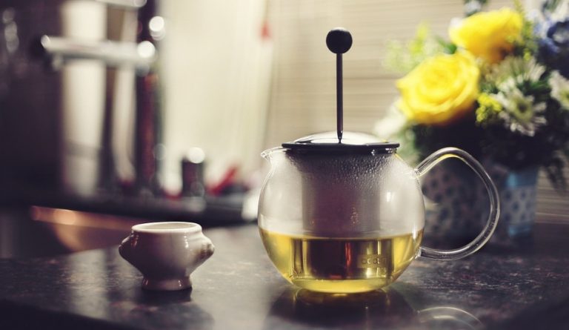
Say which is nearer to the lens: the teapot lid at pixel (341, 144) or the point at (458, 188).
teapot lid at pixel (341, 144)
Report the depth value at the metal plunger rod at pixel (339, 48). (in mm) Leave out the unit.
799
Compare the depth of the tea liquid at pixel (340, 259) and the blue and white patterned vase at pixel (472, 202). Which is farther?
blue and white patterned vase
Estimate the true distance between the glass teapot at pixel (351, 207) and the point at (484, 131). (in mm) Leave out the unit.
354
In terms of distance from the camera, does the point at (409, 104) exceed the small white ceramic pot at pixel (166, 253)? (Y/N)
Y.
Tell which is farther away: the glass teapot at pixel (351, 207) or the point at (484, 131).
point at (484, 131)
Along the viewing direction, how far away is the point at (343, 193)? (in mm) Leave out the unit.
769
